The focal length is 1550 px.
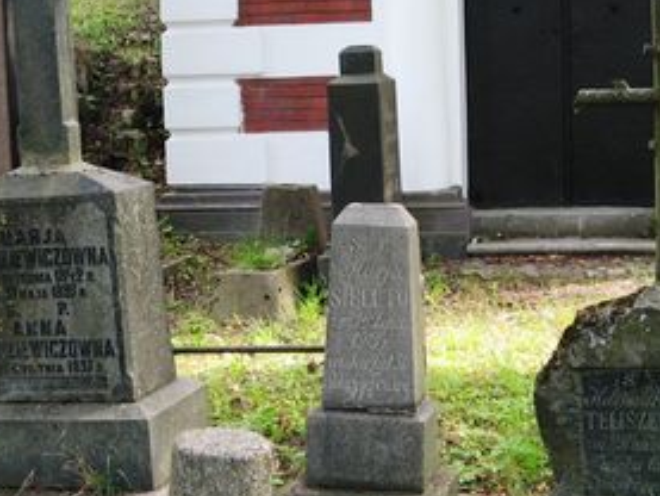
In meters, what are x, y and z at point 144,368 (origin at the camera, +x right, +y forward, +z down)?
(-0.66, 5.51, 0.43)

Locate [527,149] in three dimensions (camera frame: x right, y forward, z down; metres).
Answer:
(1.38, 10.82, -0.69)

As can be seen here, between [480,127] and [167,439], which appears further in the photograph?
[480,127]

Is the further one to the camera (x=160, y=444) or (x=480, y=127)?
(x=480, y=127)

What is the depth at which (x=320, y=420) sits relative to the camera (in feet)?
17.0

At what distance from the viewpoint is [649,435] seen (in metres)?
4.81

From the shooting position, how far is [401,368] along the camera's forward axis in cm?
514

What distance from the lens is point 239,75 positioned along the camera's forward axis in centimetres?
1086

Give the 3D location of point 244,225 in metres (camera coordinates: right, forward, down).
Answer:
(-0.60, 10.82, -0.16)

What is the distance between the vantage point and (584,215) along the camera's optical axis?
10.5 metres

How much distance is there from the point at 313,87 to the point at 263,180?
0.74m

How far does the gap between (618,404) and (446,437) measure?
129 cm

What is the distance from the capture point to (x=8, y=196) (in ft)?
17.9

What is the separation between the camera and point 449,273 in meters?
9.88

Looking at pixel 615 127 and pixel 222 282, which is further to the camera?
pixel 615 127

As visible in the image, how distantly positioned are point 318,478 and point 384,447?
0.86ft

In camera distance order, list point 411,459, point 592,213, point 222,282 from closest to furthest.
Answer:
point 411,459 < point 222,282 < point 592,213

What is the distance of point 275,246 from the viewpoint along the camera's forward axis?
9532 mm

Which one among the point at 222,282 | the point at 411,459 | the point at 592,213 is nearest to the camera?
the point at 411,459

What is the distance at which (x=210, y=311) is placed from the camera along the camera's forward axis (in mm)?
8868

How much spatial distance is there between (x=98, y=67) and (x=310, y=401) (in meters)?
6.95

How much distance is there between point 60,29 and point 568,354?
7.36 ft

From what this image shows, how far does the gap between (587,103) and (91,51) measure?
840 cm
